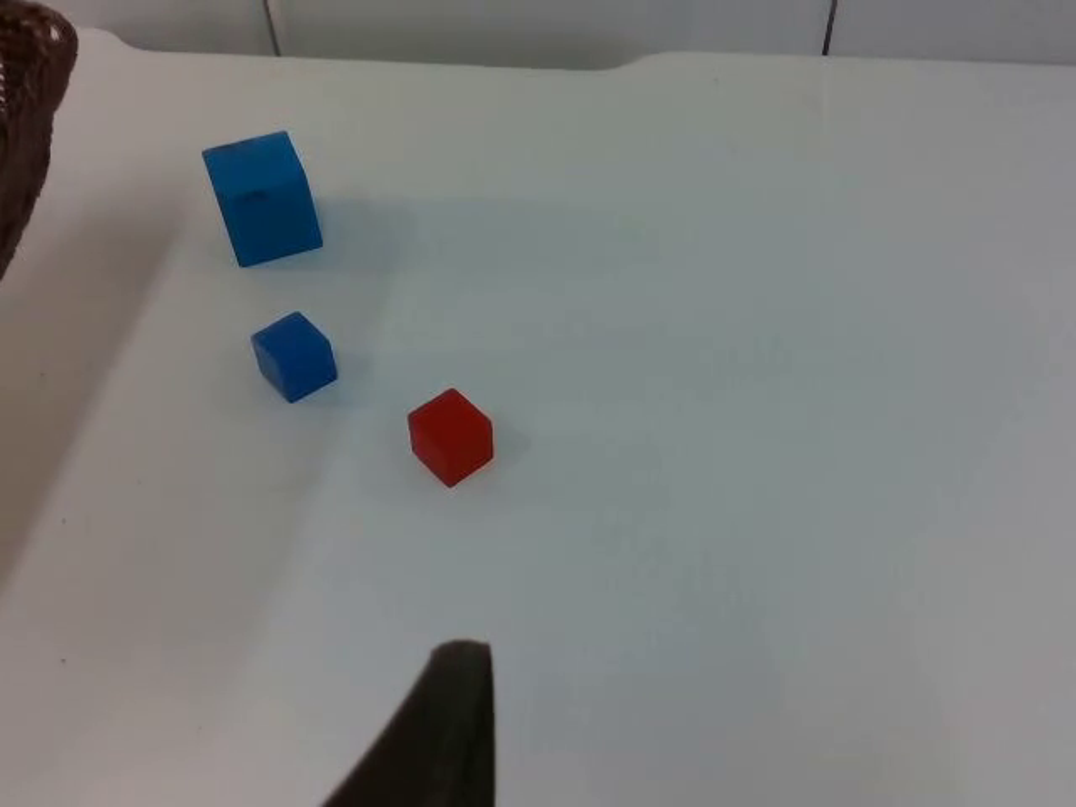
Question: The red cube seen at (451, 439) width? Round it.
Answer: 4 cm

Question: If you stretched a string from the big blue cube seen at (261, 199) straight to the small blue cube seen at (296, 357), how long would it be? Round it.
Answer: 11 cm

